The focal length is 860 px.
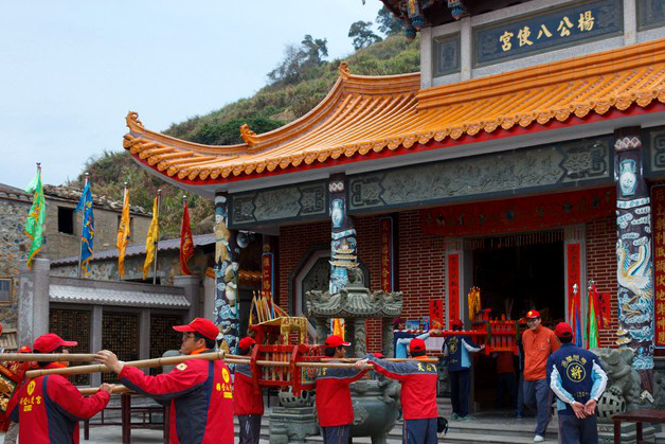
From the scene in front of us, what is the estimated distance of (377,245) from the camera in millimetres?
13008

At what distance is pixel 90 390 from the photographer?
5.40 m

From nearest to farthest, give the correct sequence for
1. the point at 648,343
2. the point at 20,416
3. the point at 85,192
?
the point at 20,416, the point at 648,343, the point at 85,192

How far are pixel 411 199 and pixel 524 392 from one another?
108 inches

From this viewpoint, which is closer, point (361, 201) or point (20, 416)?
point (20, 416)

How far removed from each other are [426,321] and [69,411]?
25.8ft

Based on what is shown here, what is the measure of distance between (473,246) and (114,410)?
20.2 ft

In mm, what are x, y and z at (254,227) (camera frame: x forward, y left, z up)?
(12697, 1134, -76)

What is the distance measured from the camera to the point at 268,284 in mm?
14333

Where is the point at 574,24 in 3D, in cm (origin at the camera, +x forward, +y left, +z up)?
(1087, -310, 253)

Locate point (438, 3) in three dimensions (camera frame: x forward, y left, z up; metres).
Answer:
(12.14, -1.51, 3.10)

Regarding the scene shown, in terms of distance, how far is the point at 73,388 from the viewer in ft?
16.5

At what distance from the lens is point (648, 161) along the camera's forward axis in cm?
878

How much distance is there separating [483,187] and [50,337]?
19.5ft

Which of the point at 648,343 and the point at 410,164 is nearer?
the point at 648,343

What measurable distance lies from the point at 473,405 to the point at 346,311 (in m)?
3.80

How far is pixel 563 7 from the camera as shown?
36.1 ft

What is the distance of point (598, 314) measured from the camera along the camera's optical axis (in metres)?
9.46

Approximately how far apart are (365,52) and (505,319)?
44697 millimetres

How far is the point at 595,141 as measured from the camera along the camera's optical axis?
9177 mm

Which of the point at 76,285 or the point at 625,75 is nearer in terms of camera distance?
the point at 625,75

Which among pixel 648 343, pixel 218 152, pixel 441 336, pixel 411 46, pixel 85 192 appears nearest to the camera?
pixel 648 343

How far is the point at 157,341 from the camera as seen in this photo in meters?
14.8
